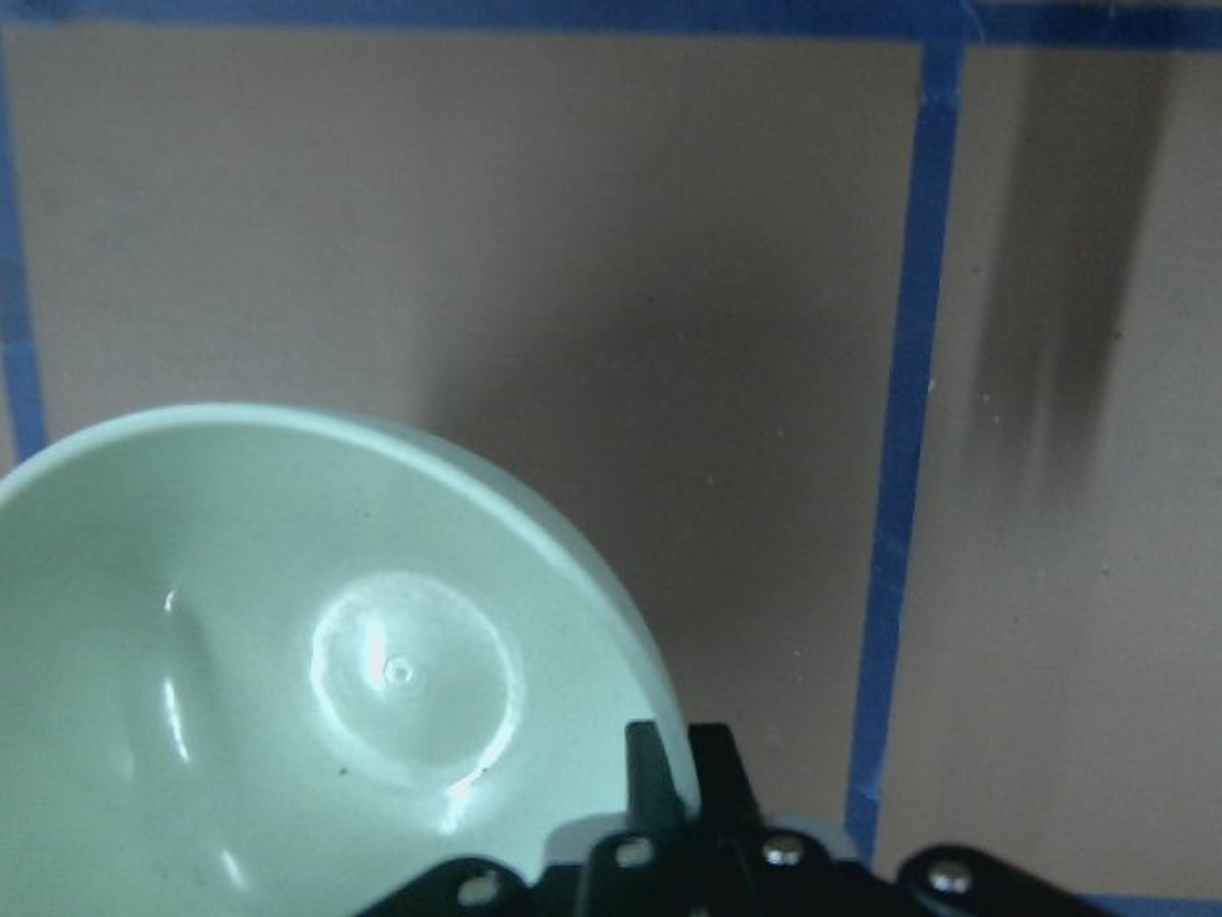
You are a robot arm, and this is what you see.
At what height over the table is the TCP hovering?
87mm
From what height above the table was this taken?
229mm
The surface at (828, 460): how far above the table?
0mm
